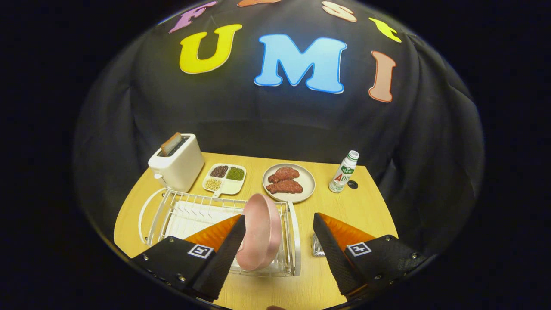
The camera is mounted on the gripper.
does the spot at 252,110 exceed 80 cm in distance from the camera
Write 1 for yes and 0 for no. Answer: 0
